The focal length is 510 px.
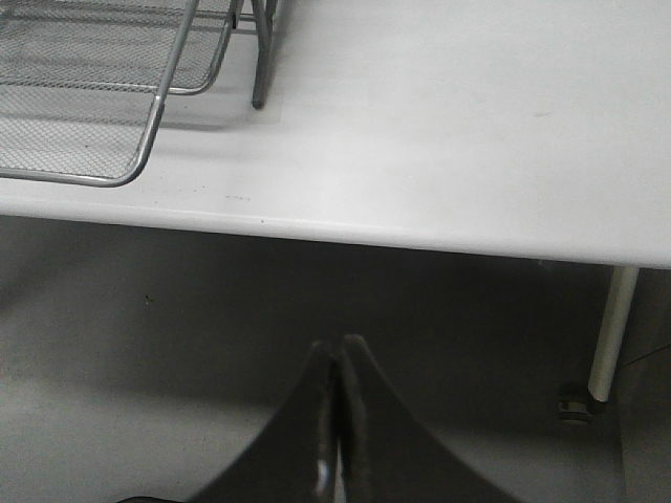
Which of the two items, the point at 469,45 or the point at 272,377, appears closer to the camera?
the point at 469,45

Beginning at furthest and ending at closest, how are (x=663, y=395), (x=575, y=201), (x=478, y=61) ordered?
(x=663, y=395)
(x=478, y=61)
(x=575, y=201)

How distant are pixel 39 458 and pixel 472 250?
42.52 inches

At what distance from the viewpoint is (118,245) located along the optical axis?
1259 mm

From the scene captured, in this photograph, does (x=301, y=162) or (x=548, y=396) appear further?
(x=548, y=396)

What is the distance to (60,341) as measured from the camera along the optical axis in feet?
3.882

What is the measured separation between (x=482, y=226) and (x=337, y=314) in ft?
2.546

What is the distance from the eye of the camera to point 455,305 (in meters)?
1.129

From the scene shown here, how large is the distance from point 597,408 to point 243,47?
955 mm

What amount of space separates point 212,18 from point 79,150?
0.172 m

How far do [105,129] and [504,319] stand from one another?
35.57 inches

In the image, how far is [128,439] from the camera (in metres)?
1.079

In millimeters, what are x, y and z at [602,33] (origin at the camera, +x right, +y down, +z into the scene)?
(247, -189, 477)

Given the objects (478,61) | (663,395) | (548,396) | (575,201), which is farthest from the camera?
(548,396)

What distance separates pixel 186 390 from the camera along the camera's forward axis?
1.113 m

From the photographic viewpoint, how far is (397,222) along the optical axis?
40.5 cm

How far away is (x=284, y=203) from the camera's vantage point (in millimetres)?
417

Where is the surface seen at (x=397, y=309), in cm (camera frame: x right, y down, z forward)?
(14.5, 15.5, 113.8)

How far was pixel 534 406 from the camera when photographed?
103.5 cm

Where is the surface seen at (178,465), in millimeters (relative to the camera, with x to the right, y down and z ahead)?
(-309, 457, 1050)

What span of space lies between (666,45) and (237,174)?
0.400 m

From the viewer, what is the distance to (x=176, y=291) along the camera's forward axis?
3.945ft

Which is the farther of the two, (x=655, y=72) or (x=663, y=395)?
(x=663, y=395)
